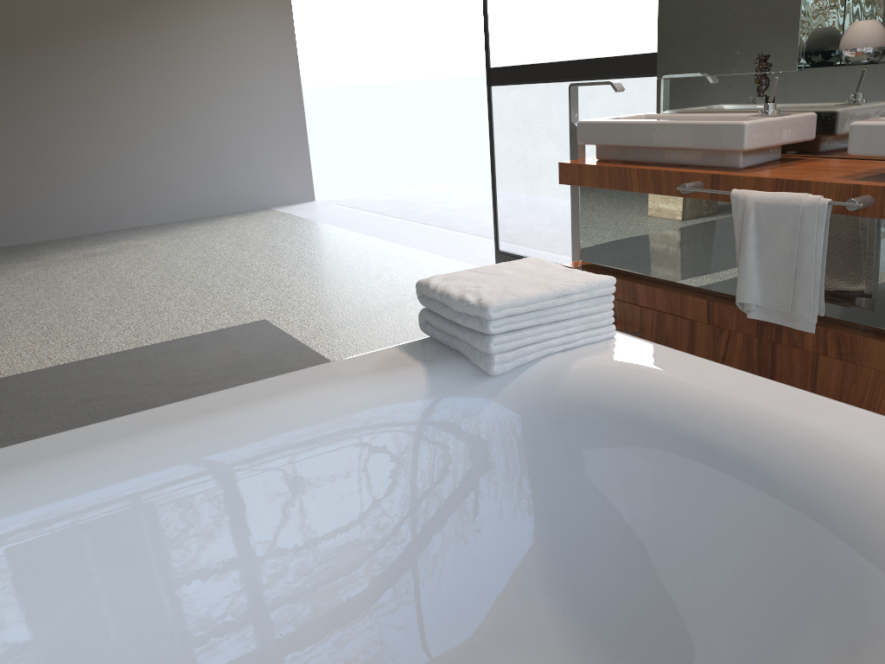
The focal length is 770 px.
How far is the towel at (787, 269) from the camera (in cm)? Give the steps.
Opposite edges: (781, 192), (781, 325)
Physical size: about 36.7 cm
Size in pixels = 325 - 192 = 133 px
Depth = focal length * physical size / size in pixels = 770 * 36.7 / 133 = 212.5 cm
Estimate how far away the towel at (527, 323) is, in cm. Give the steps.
Opposite edges: (419, 326), (614, 289)
Physical size: about 41.9 cm
Size in pixels = sqrt((614 - 419)^2 + (326 - 289)^2) = 198 px
Depth = focal length * physical size / size in pixels = 770 * 41.9 / 198 = 162.9 cm
